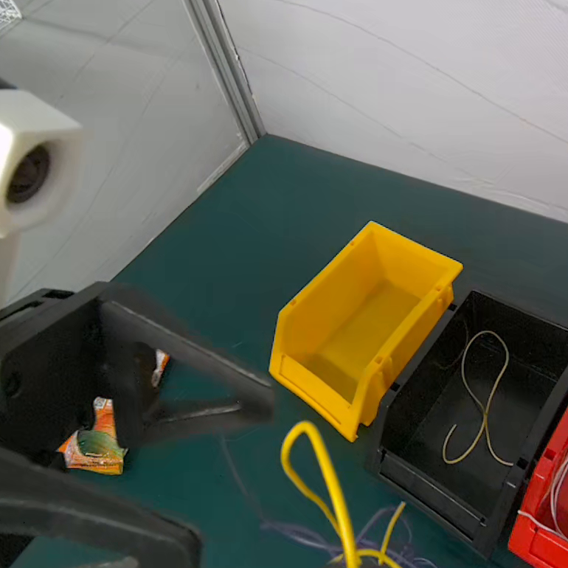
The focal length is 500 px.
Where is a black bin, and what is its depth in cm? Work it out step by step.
Position in the image: (401, 463)
Edge pixels: (421, 510), (520, 308)
Size in the image = √((520 − 421)² + (510 − 308)²) = 225 px
True size ≈ 19.0 cm
Depth = focal length × true size / size in the image = 500 × 19.0 / 225 = 42.2 cm
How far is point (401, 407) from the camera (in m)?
0.427
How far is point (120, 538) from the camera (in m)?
0.130
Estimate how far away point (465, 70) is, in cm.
58.2
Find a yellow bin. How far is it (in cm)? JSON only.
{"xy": [352, 328], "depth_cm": 54.8}
